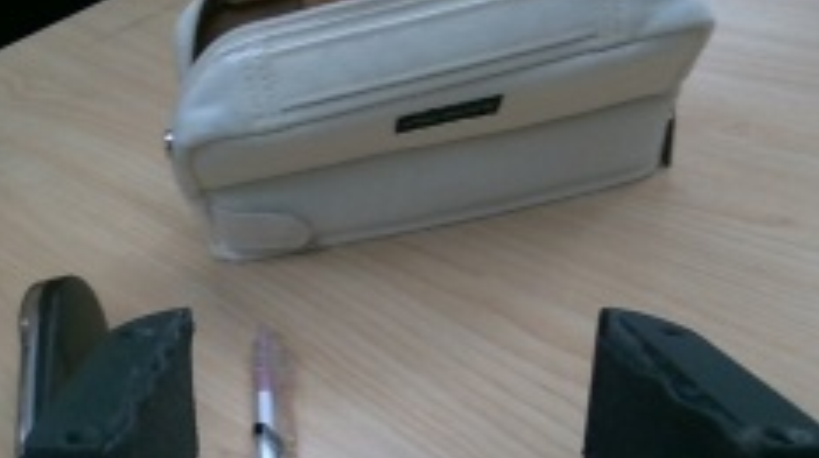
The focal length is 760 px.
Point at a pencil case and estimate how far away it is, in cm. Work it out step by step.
Position in the image: (439, 64)
Endpoints: (170, 128), (708, 13)
Size in the image = √((708 − 170)² + (128 − 13)²) = 550 px
Physical size ≈ 19.5 cm
Distance from the camera = focal length × physical size ÷ size in the image = 760 × 19.5 ÷ 550 = 26.9 cm
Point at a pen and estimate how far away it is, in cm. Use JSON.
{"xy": [267, 358], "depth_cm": 29.0}
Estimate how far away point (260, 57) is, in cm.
26.0
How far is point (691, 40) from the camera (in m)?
0.276
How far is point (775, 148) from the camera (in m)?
0.347
